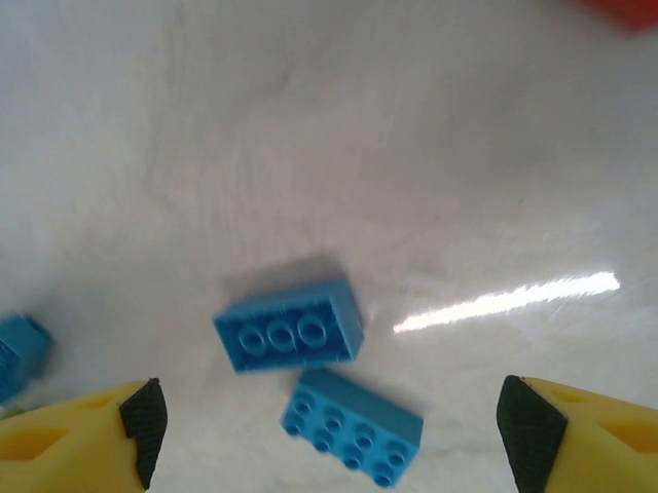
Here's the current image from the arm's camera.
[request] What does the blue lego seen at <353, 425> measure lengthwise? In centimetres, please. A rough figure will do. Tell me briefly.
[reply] Probably 6 cm.
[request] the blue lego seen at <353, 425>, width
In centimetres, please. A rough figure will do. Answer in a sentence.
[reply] My estimate is 3 cm.
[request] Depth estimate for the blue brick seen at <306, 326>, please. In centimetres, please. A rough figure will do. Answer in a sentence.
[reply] I'd estimate 18 cm.
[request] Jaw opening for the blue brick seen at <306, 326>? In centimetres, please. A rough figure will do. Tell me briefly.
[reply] About 3 cm across.
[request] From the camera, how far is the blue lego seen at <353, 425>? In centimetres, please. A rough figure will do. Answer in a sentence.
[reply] It's about 19 cm away.
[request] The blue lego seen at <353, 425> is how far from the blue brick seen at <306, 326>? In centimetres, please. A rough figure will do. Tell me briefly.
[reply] About 5 cm.
